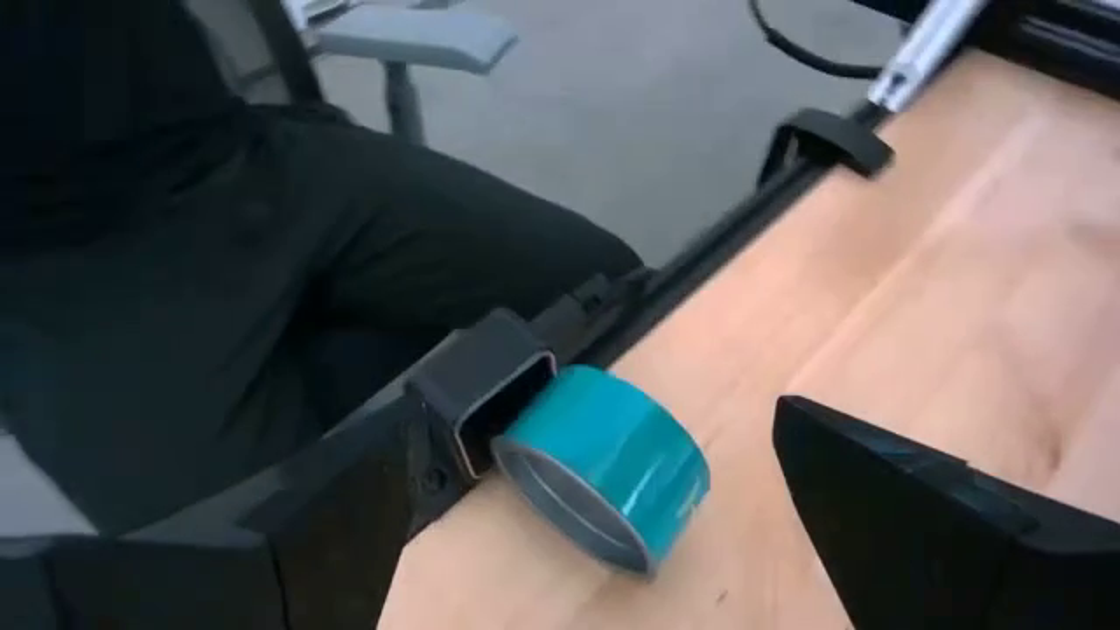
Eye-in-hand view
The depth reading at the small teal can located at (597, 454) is sixteen centimetres.
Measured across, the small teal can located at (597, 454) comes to six centimetres.
